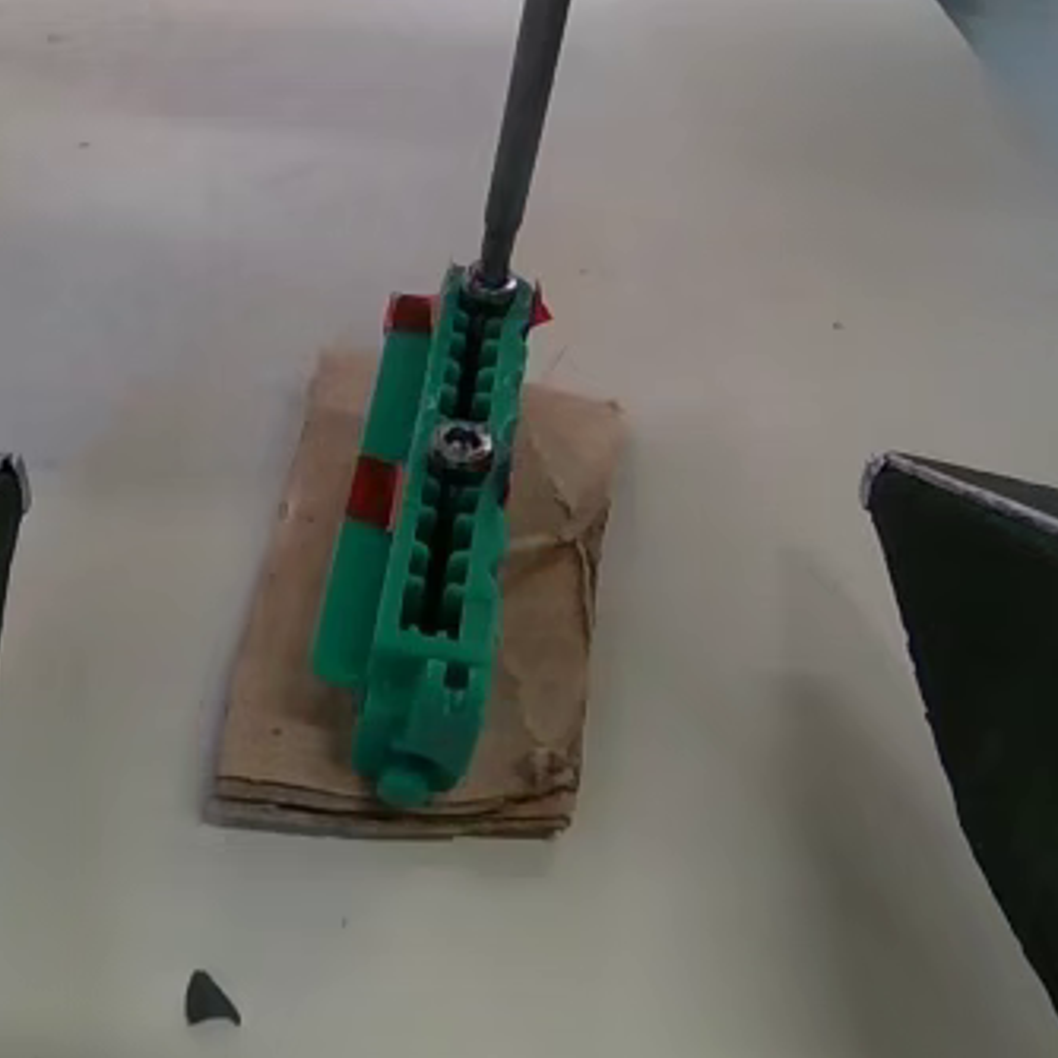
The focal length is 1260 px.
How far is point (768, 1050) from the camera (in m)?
0.083
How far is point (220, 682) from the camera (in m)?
0.102
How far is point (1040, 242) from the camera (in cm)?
15.1
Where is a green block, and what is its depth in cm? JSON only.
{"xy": [410, 593], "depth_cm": 9.2}
